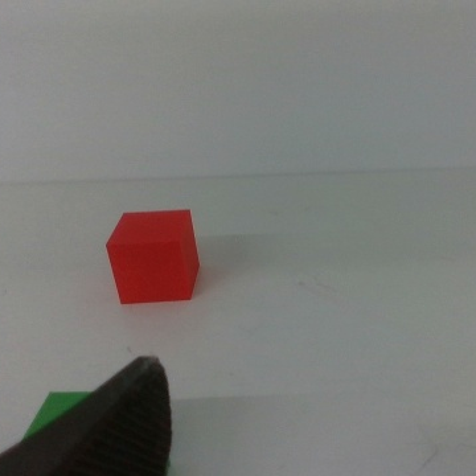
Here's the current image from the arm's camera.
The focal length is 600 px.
- Report the distance the red cube at (152, 251) lies ahead of the fingertips along the gripper's heading.
- around 296 millimetres
- In this wrist-cam shot, is the red cube at (152, 251) on the left or the right side of the fingers?
- left
